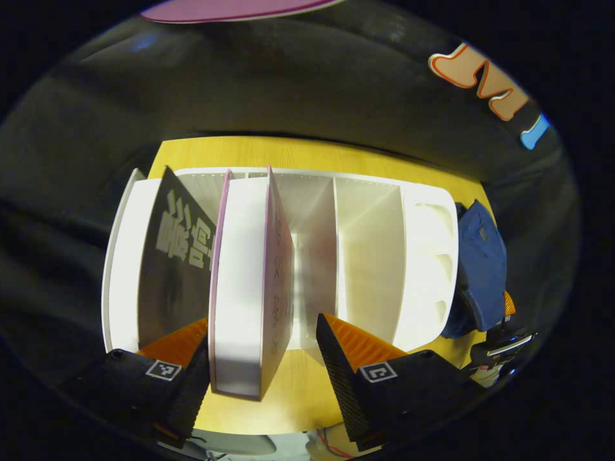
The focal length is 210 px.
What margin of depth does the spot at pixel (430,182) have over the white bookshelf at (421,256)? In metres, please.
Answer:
roughly 0.300 metres
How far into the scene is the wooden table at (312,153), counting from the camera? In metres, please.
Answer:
roughly 0.424 metres
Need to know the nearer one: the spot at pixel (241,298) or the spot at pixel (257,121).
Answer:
the spot at pixel (241,298)
